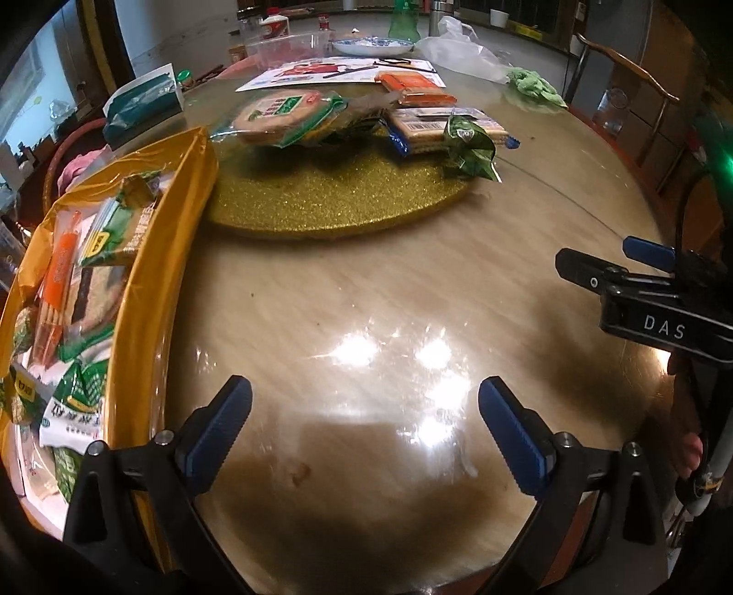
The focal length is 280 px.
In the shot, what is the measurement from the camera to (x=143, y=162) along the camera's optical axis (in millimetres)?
167

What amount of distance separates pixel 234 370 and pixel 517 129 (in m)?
0.418

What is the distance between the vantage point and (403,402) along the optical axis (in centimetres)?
13.9

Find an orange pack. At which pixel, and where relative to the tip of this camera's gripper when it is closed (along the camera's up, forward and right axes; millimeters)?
(412, 84), offset (286, 120, 56)

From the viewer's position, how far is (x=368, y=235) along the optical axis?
19.3 centimetres

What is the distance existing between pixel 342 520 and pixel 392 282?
14.0 centimetres

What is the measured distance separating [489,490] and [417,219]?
18.4 centimetres

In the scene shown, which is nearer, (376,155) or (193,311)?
(193,311)

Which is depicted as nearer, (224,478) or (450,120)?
(224,478)

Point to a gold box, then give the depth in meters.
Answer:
[160, 256], 0.114 meters

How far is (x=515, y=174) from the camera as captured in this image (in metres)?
0.234

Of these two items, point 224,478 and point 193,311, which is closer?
point 224,478

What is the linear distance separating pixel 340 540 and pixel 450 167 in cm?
26.1

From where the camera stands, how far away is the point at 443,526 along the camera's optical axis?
105 millimetres

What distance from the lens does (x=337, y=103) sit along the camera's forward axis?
0.182 metres

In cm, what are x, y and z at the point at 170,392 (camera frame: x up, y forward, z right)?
(-5.6, 13.8, -12.0)

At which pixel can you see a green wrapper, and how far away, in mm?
(472,149), 172 mm

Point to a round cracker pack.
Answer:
(284, 114)

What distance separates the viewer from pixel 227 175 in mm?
204

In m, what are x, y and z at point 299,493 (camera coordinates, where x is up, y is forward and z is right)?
(-0.096, 0.115, -0.032)

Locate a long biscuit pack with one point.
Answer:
(439, 125)

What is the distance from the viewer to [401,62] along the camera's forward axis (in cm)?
36.8

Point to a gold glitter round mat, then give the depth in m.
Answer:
[330, 201], 0.185 m
